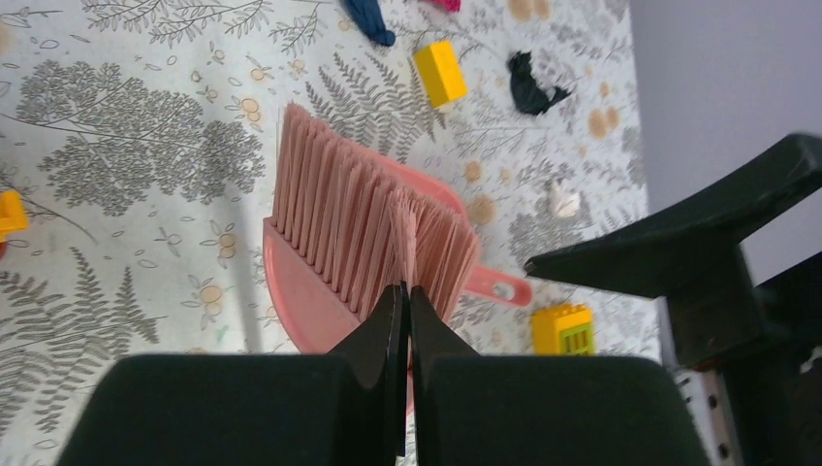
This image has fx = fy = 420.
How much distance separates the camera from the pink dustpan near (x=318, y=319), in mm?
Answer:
164 mm.
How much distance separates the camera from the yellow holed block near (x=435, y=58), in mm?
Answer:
357 mm.
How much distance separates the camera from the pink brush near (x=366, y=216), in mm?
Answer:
148 mm.
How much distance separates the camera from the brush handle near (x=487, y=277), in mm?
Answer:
364 mm.
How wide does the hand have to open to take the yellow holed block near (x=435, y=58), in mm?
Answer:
34 mm.
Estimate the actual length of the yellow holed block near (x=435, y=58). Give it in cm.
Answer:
5.0 cm.
